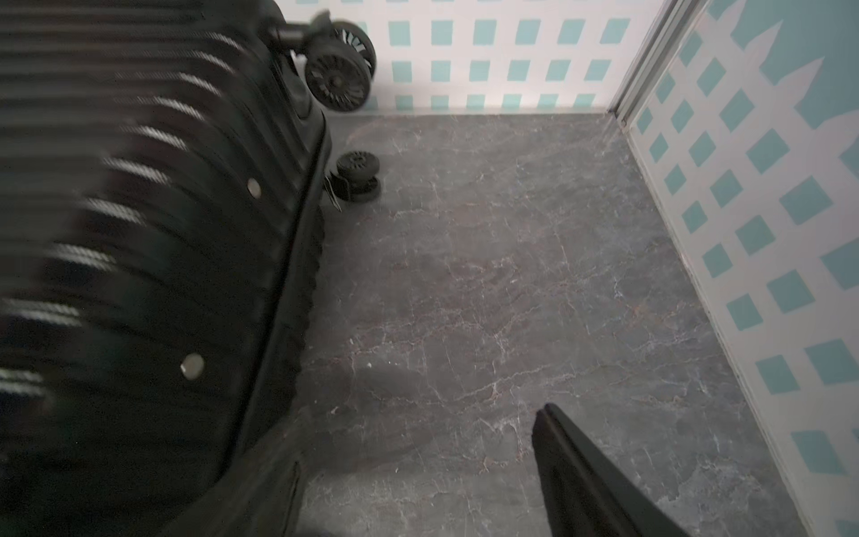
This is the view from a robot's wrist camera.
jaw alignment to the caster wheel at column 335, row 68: Left 7 centimeters, up 11 centimeters.
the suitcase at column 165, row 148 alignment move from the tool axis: Left 13 centimeters, up 7 centimeters.
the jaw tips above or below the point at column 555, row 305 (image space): Below.
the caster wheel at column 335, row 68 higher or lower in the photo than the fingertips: Higher.
